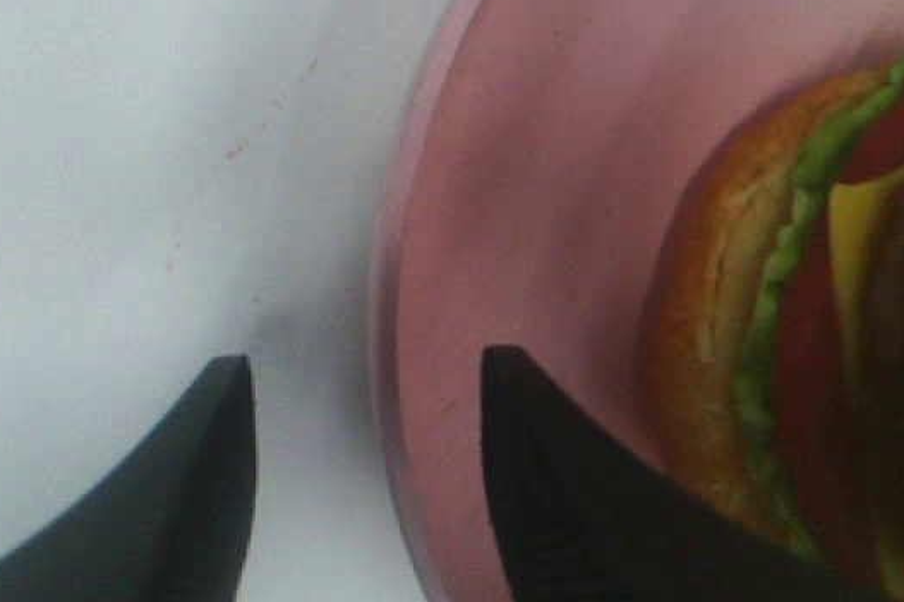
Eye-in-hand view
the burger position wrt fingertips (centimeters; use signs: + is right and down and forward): (6.4, -0.4, 1.4)
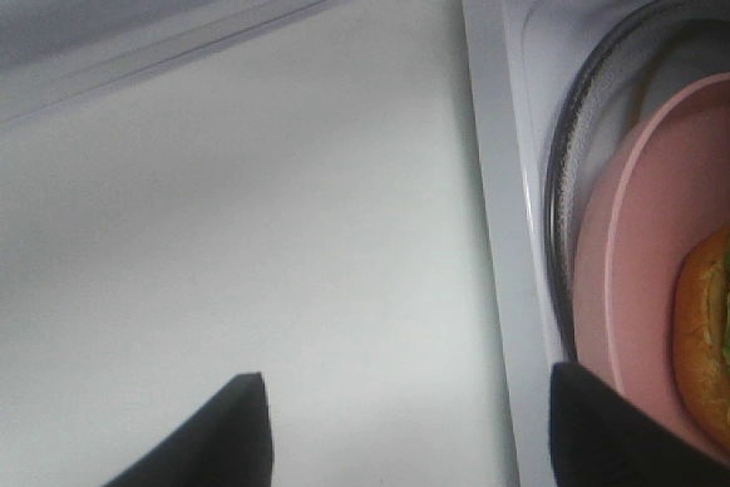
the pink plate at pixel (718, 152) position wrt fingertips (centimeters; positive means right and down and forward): (15.6, -0.7, 19.6)
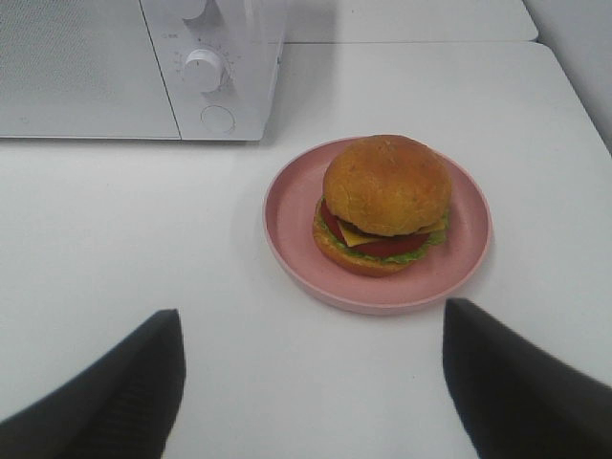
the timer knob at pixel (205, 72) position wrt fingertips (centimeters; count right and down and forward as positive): (-8.8, -3.4, 37.0)
